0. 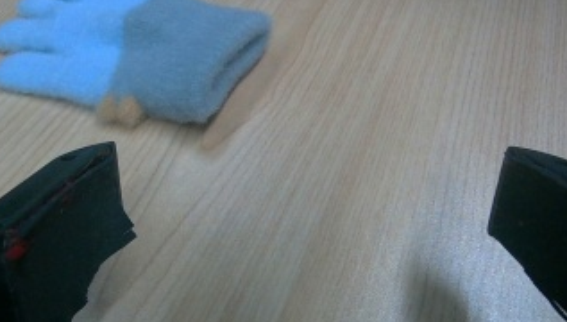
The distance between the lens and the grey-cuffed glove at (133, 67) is 0.146 metres.
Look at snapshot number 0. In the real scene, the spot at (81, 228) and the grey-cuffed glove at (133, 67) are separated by 0.088 metres, point to point.
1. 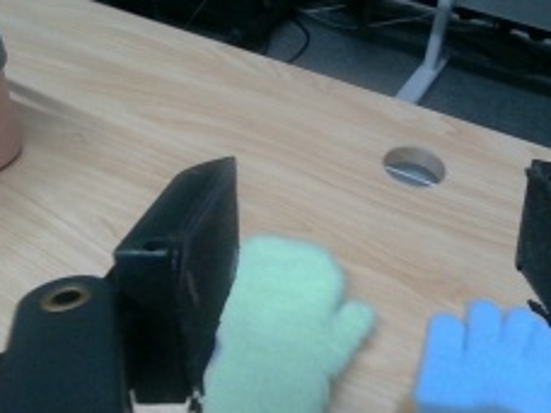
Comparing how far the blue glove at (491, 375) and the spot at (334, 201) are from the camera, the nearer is the blue glove at (491, 375).
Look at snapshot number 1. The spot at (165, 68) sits 0.491 metres from the camera.
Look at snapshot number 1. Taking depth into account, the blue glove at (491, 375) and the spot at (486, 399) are 0.015 metres apart.
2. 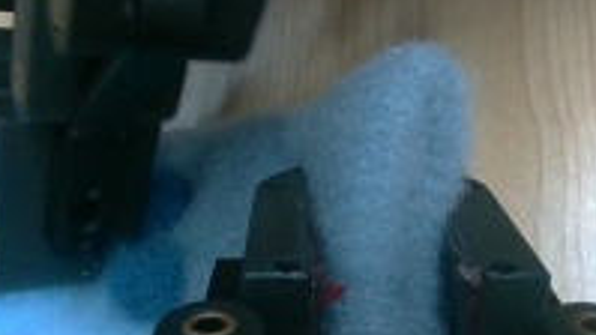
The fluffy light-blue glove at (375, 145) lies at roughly 0.091 metres from the camera.
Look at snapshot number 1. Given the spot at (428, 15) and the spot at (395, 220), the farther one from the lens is the spot at (428, 15).
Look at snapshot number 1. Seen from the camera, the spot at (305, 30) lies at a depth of 1.830 metres.
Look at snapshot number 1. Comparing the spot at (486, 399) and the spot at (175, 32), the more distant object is the spot at (175, 32).
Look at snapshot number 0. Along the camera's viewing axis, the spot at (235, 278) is 0.113 metres out.
